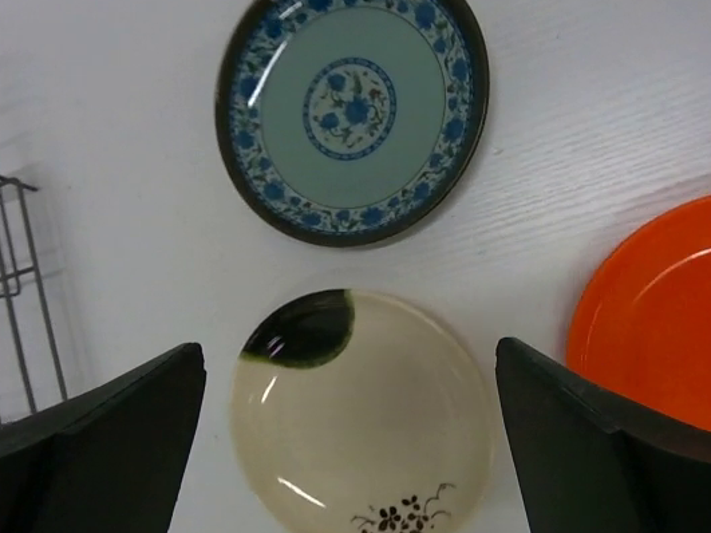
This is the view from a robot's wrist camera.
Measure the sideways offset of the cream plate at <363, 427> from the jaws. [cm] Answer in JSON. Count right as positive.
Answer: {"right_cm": 0.3}
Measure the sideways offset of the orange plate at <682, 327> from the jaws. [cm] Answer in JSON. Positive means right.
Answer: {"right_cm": 14.6}
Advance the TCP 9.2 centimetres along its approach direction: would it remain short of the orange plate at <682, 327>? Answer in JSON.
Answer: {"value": false}
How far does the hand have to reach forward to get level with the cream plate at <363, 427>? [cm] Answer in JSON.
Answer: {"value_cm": 4.8}
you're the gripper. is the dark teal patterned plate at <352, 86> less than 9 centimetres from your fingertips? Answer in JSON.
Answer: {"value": false}
